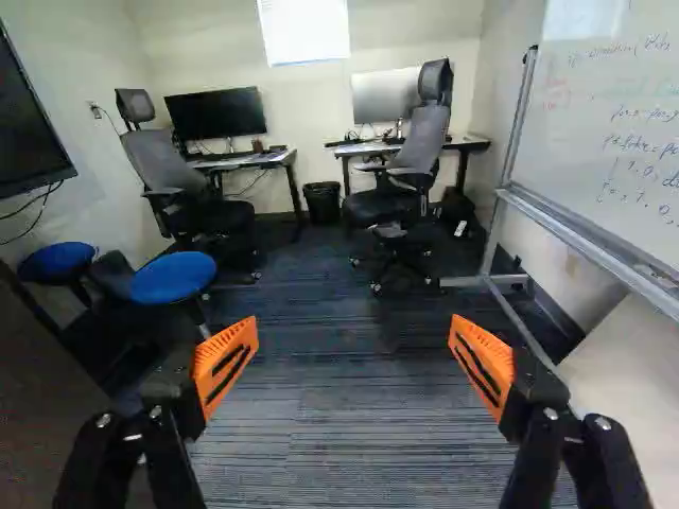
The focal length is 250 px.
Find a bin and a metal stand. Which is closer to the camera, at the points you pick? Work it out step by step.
Bin: at (321, 200), depth ~ 252.5 cm
Metal stand: at (516, 143), depth ~ 114.9 cm
Comparison: 114.9 < 252.5
Closer to the camera: metal stand
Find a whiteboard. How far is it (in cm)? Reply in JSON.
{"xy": [616, 128], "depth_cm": 68.3}
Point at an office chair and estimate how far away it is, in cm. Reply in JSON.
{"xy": [171, 159], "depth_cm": 167.4}
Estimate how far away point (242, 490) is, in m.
0.869
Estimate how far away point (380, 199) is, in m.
1.633
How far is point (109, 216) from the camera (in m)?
1.809
